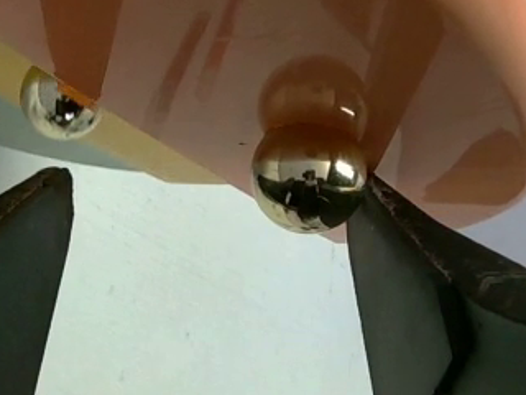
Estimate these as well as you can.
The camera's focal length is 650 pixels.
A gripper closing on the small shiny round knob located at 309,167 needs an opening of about 0.022 m.
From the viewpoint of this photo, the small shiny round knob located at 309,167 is 0.123 m away.
